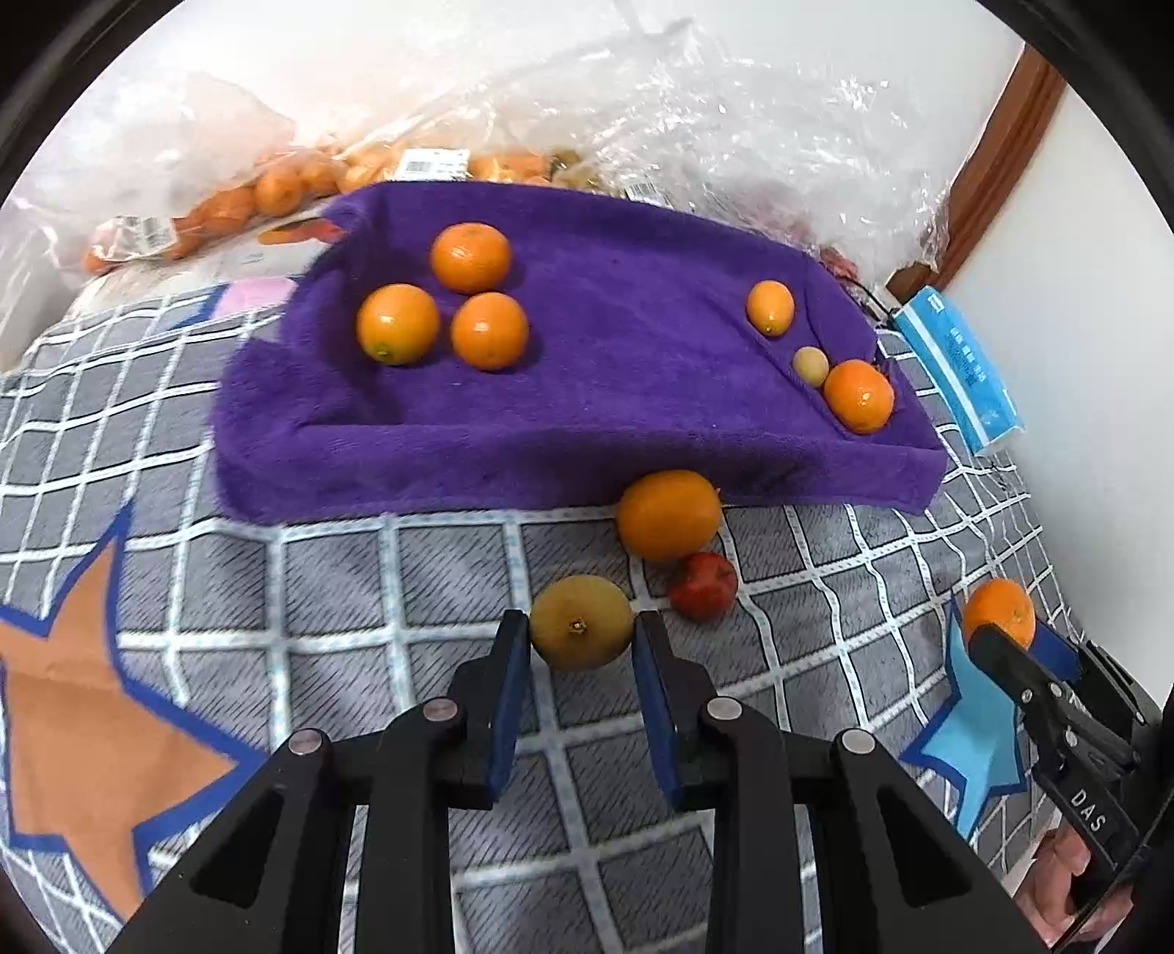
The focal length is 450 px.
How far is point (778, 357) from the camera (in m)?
0.242
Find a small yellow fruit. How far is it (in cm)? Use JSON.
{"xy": [580, 621], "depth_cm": 11.1}
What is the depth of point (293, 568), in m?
0.126
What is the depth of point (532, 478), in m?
0.145
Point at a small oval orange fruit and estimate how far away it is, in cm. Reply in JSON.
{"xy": [397, 326], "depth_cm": 15.5}
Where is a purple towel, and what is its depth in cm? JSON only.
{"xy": [646, 369], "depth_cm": 20.9}
